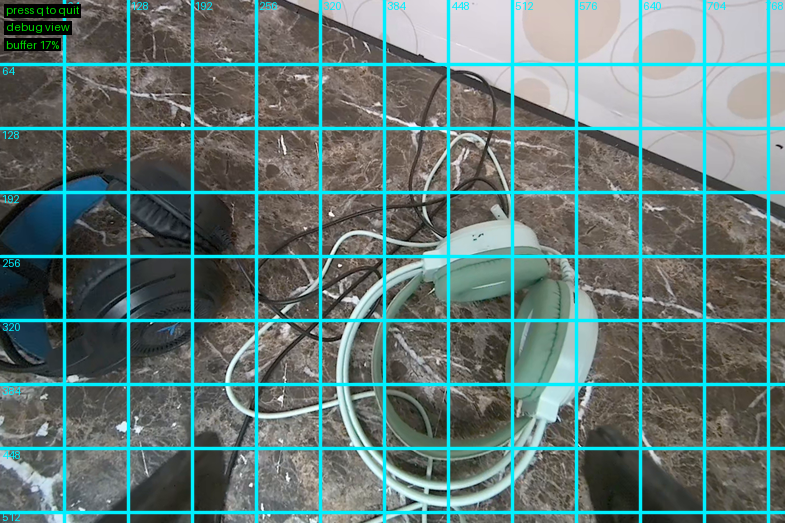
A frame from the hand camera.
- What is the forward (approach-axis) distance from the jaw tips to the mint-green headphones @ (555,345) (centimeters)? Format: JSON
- {"answer_cm": 15}
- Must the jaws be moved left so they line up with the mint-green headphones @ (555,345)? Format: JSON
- {"answer": false}
